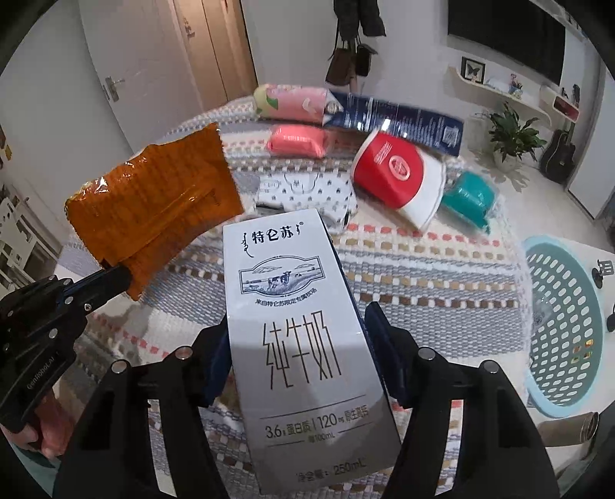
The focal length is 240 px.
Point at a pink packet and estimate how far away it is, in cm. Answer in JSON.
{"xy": [300, 140], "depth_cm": 21.7}
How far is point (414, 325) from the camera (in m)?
0.133
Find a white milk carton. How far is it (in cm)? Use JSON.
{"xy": [304, 338], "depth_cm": 8.6}
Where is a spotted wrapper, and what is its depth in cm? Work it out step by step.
Position in the image: (308, 190)
Edge pixels: (255, 202), (356, 199)
Size in the image = √((356 − 255)² + (202 − 199)²) = 101 px
True size ≈ 8.6 cm
Depth = focal length × true size ÷ size in the image = 240 × 8.6 ÷ 101 = 20.4 cm
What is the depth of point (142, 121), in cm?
122.0
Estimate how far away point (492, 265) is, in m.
0.145
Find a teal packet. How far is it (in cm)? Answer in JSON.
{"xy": [469, 197], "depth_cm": 15.4}
